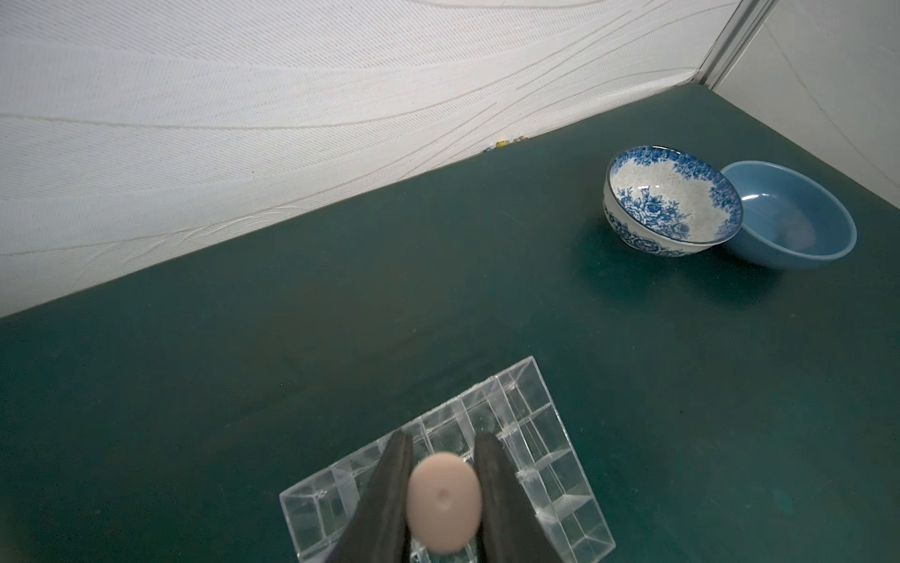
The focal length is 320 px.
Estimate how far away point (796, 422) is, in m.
0.237
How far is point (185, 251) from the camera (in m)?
0.309
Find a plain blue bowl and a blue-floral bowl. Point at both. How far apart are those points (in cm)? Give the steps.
Plain blue bowl: pixel (790, 214), depth ≈ 31.1 cm
Blue-floral bowl: pixel (671, 200), depth ≈ 30.2 cm
Difference across the image ≈ 12.5 cm
Depth difference = 31.1 − 30.2 = 0.9 cm
Total distance = √(difference across the image² + depth difference²) = √(12.5² + 0.9²) = 12.5 cm
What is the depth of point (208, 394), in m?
0.233
